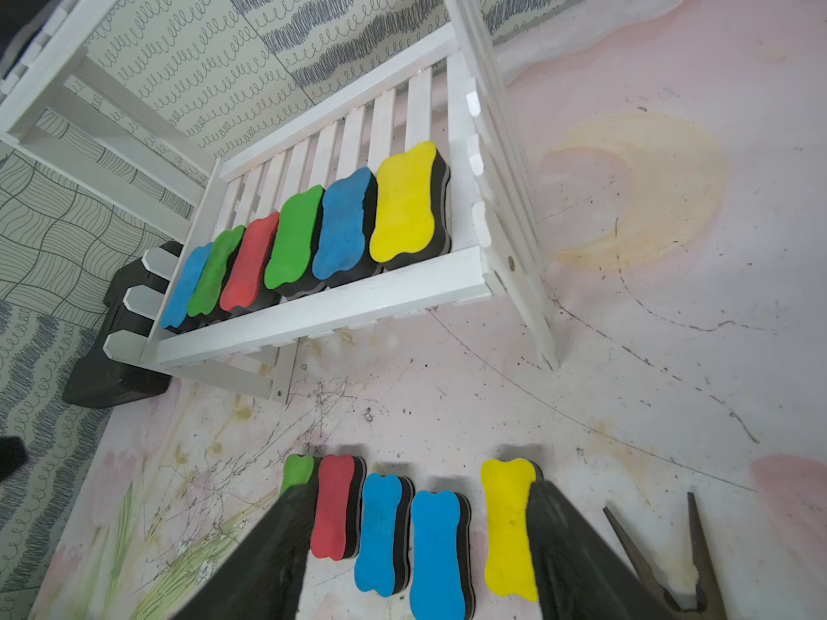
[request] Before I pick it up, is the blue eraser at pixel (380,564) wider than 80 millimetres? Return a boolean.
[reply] false
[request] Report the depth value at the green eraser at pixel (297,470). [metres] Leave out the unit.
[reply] 0.315
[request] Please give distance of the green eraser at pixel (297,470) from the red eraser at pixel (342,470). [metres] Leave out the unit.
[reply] 0.051
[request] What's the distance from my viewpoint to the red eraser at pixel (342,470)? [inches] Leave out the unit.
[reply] 11.6
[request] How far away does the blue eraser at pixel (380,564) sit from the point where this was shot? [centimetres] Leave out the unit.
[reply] 24.7
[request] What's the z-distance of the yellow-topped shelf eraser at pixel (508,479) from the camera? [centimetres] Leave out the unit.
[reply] 22.8
